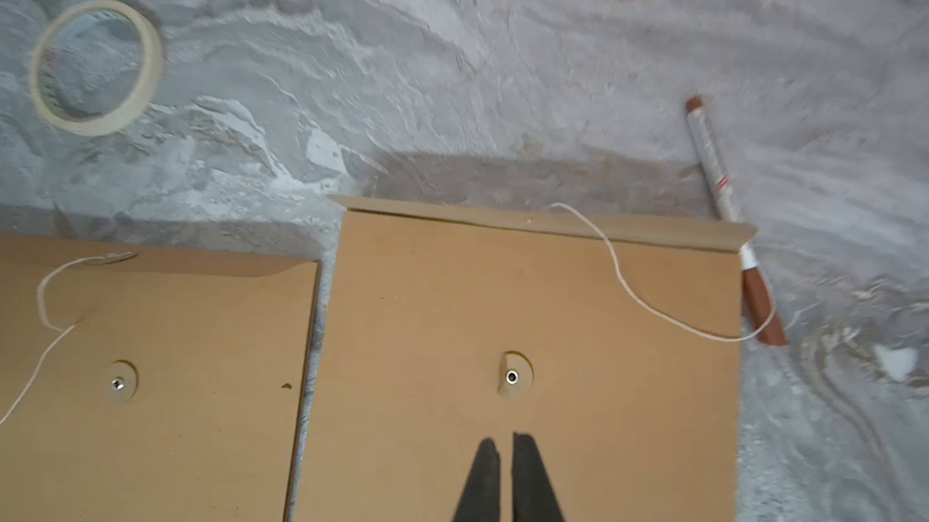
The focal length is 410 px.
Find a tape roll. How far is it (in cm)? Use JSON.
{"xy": [96, 11], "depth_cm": 30.0}
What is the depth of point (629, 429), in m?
0.23
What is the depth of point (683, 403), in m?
0.23
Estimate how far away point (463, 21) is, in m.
0.28
